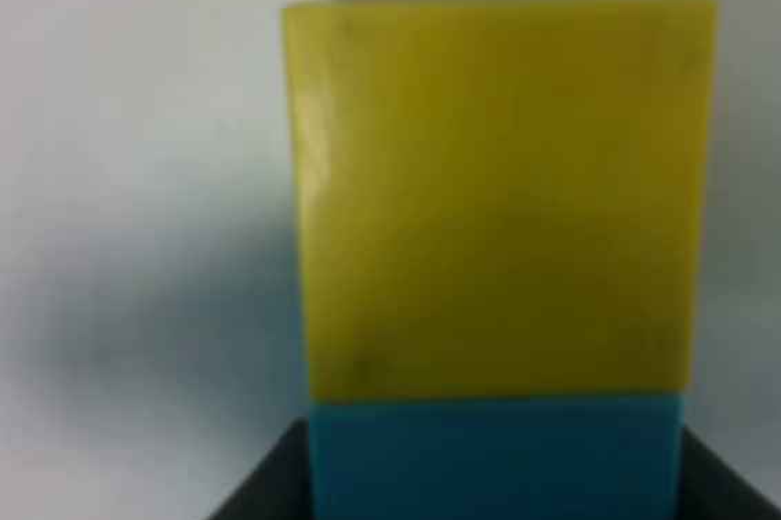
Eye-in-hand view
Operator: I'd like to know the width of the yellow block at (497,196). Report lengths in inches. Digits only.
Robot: 1.7
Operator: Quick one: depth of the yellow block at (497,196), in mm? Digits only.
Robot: 87
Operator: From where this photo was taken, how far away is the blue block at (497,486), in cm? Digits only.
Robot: 9.6
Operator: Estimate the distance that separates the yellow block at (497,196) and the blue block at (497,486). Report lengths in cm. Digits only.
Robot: 3.4
